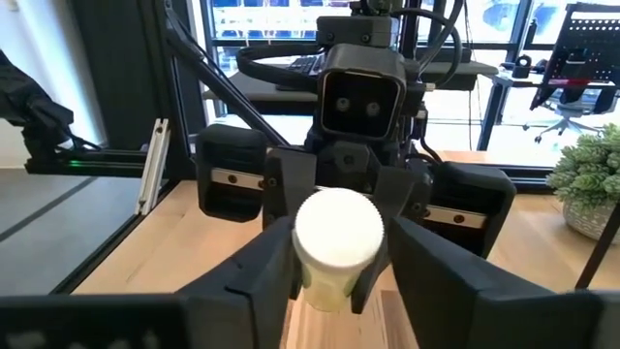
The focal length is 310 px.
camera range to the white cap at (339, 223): 4in
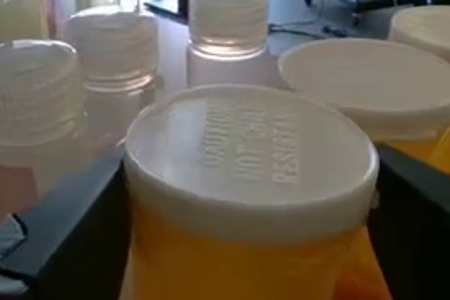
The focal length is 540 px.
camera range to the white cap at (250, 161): 4in
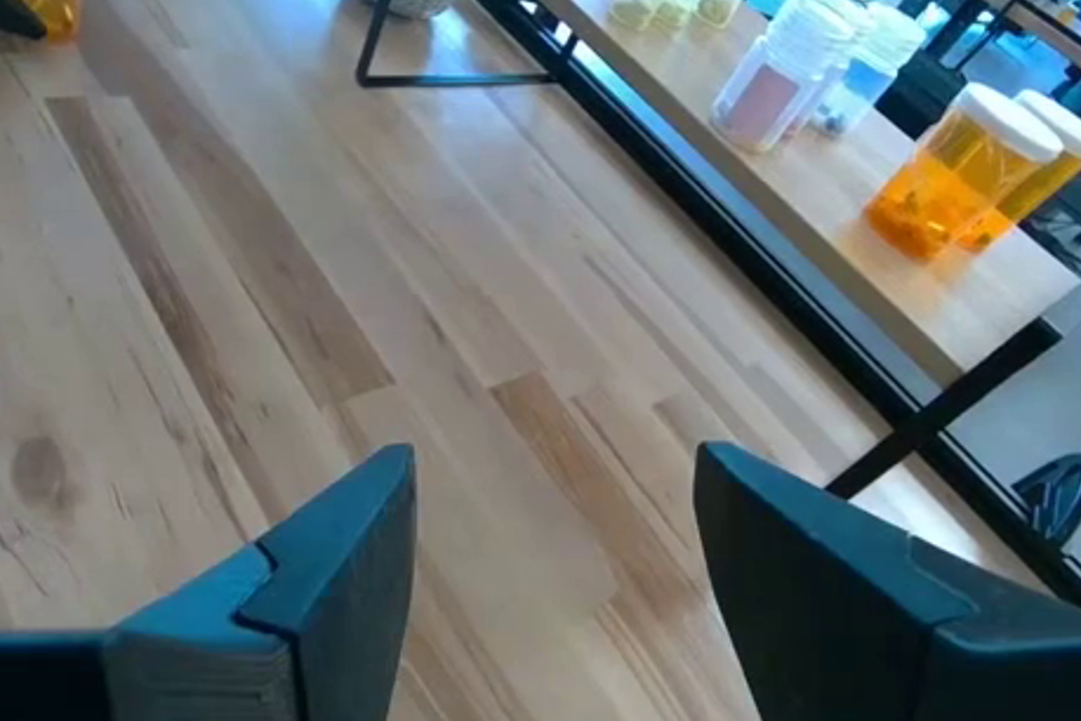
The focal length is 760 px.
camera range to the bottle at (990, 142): 13in
